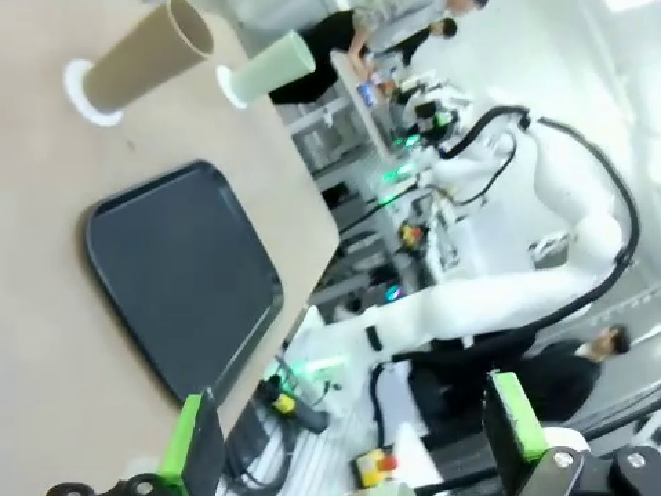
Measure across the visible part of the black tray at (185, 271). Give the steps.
Physical size ≈ 26.3 cm
Opposite edges: (139, 186), (239, 370)
Apparent size = sqrt((239 - 139)^2 + (370 - 186)^2) = 209 px
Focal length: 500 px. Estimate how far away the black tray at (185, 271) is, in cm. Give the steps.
Depth = focal length * physical size / apparent size = 500 * 26.3 / 209 = 62.9 cm
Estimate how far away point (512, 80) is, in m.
4.685
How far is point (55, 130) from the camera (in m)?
0.494
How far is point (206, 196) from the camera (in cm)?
72.6
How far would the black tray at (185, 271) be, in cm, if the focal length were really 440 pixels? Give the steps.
Depth = focal length * physical size / apparent size = 440 * 26.3 / 209 = 55.4 cm
